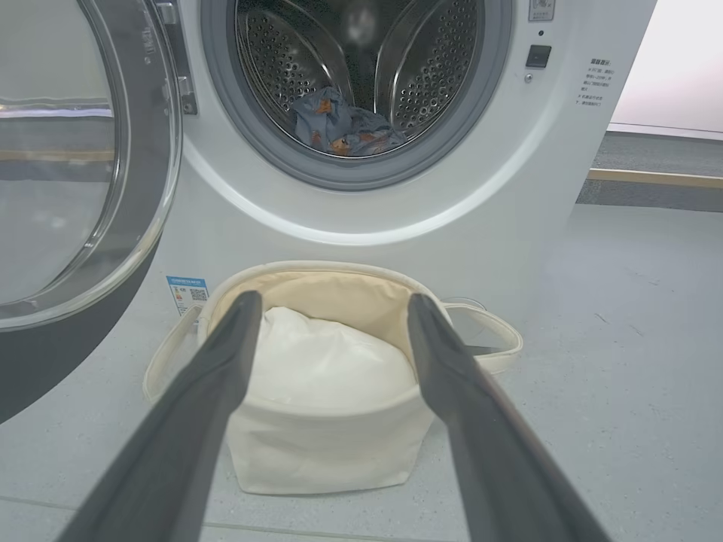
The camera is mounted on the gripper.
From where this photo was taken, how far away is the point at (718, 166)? 110.9 centimetres
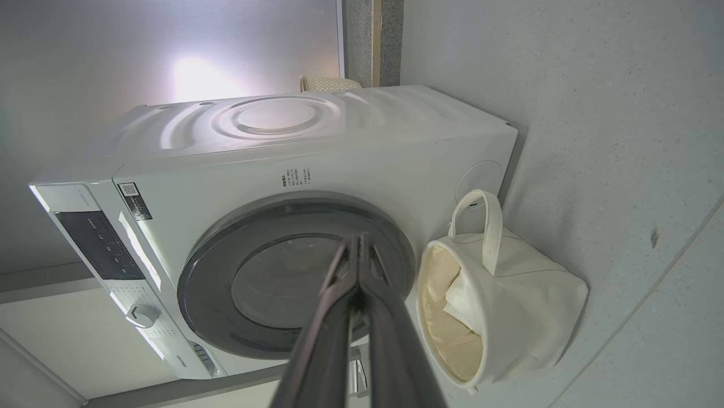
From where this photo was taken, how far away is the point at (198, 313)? 52.5 centimetres
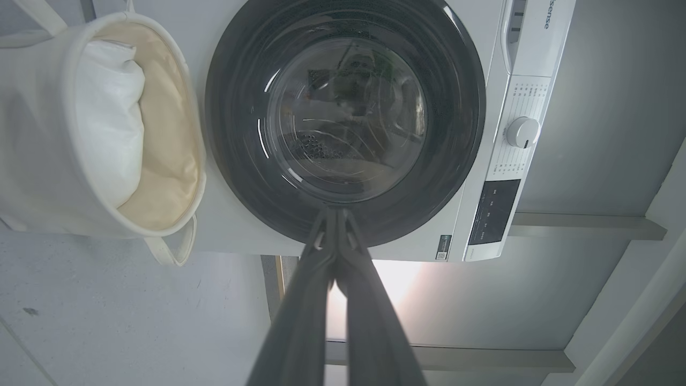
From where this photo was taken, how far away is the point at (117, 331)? 57.1 centimetres
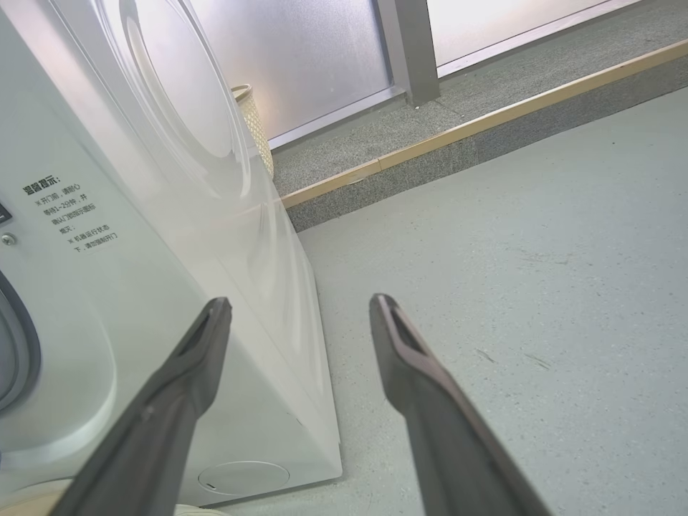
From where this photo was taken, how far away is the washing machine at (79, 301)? 24.2 centimetres
